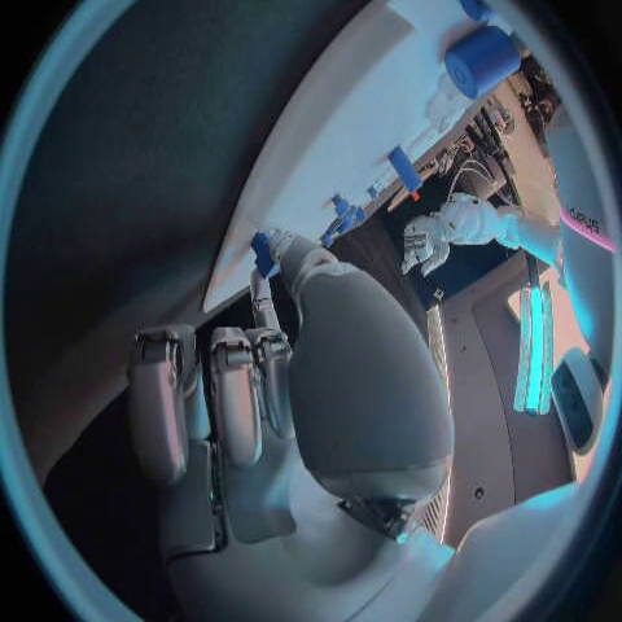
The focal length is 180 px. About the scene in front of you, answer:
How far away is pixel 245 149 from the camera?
0.06m

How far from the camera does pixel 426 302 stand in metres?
2.48

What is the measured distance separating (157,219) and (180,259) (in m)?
0.04

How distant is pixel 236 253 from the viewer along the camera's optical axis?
0.12 m

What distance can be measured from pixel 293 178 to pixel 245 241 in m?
0.06

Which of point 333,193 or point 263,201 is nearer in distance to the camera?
point 263,201

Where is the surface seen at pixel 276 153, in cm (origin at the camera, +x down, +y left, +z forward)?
(-5.7, 1.3, 6.6)

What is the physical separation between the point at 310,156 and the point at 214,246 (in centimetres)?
7.6

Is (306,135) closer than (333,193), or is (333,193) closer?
(306,135)

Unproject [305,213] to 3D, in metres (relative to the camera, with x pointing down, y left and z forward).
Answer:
(-0.062, 0.000, 0.128)

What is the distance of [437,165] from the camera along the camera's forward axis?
3.402 feet

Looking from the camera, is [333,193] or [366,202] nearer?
[333,193]

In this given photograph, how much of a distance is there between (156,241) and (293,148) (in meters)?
0.07

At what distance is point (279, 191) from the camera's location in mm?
79

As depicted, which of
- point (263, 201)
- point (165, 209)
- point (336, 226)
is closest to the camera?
point (165, 209)

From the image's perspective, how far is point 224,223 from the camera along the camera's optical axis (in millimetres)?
94

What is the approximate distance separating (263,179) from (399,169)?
0.417 feet

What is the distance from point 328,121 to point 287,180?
30mm

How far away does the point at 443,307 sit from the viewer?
2175 millimetres

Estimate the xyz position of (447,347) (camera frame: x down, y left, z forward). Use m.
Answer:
(0.346, -1.714, 1.689)

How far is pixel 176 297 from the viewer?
113mm

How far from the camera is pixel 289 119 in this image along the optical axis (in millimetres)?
55

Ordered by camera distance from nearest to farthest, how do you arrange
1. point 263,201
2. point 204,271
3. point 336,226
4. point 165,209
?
point 165,209, point 263,201, point 204,271, point 336,226
